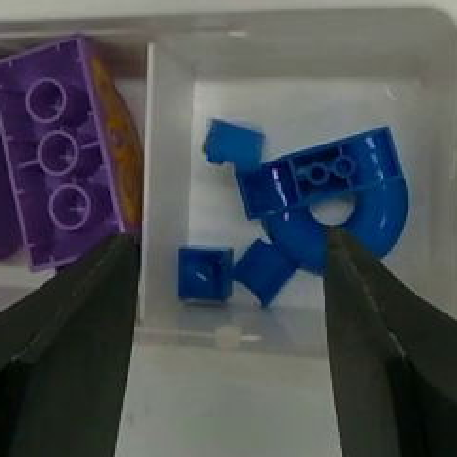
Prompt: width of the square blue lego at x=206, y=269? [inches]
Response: About 0.7 inches.

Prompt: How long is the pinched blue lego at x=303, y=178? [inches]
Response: About 1.9 inches.

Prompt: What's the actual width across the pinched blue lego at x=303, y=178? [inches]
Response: About 0.6 inches.

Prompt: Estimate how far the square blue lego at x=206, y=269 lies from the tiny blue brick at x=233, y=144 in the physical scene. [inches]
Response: About 1.6 inches.

